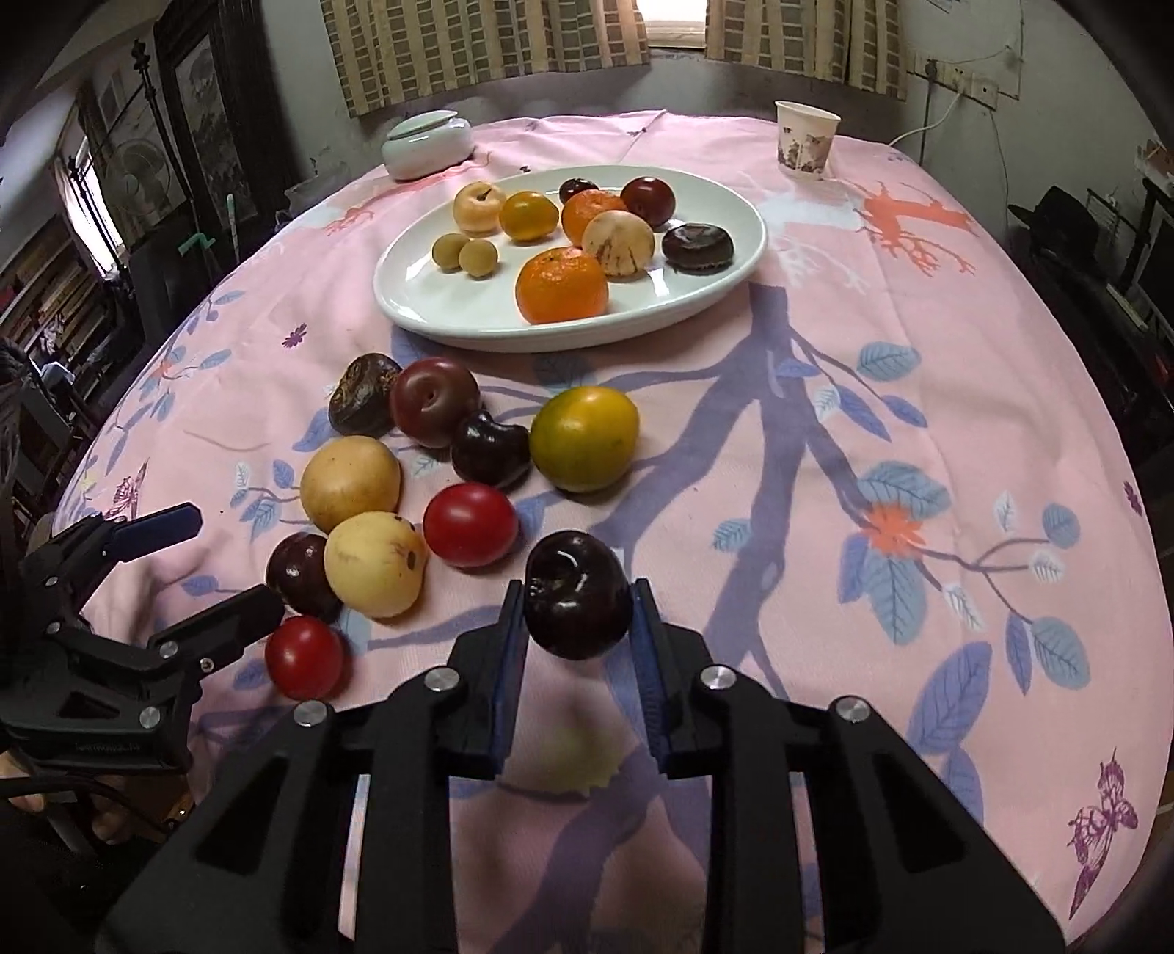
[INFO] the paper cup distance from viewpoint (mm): 324
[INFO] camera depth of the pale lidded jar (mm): 466
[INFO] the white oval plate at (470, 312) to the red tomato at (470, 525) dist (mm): 157
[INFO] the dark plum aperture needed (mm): 27
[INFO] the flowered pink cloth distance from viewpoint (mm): 171
